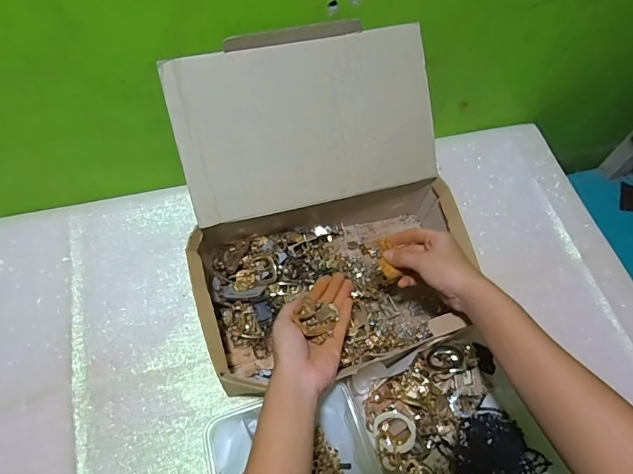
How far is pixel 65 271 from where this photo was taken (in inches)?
24.00

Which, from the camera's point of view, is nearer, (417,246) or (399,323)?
(417,246)

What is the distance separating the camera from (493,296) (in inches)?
16.23

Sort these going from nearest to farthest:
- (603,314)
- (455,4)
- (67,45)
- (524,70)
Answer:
(67,45) < (455,4) < (603,314) < (524,70)

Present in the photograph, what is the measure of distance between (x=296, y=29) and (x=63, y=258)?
445 mm

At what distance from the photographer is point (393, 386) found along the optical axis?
49.7cm

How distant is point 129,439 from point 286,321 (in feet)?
0.818

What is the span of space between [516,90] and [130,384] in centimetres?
72.1

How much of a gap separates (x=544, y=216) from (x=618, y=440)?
41.1 centimetres

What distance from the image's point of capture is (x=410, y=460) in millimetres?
483

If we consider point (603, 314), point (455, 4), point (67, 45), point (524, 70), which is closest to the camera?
point (67, 45)

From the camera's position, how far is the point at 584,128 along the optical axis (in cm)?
82.2

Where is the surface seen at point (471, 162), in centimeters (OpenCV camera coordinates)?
(25.8, -12.3, 71.2)

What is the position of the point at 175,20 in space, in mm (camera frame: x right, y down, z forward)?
(-149, -230, 469)

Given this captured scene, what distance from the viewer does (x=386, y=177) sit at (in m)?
0.563

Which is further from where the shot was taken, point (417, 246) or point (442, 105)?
point (442, 105)

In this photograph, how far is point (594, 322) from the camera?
0.592 m

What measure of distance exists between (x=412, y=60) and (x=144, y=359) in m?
0.506

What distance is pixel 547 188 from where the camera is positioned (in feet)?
2.259

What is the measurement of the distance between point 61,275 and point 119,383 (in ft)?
0.596

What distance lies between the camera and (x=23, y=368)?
54.1 centimetres

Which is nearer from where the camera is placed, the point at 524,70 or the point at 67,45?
the point at 67,45

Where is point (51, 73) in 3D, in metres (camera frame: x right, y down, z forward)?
(-0.288, -0.178, 0.483)
